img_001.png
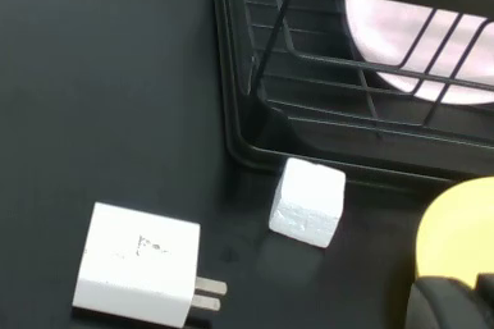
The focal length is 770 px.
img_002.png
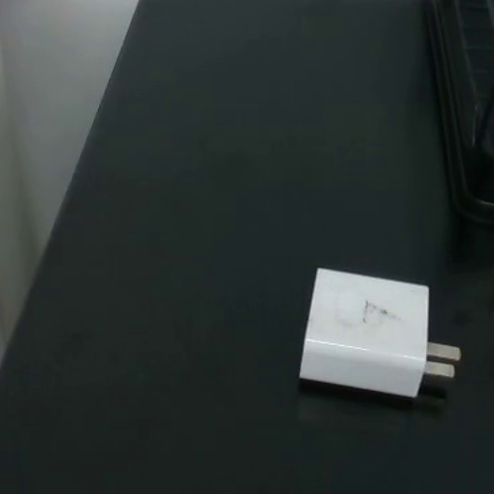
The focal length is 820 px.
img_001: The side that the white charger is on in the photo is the left.
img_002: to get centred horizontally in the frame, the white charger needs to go left.
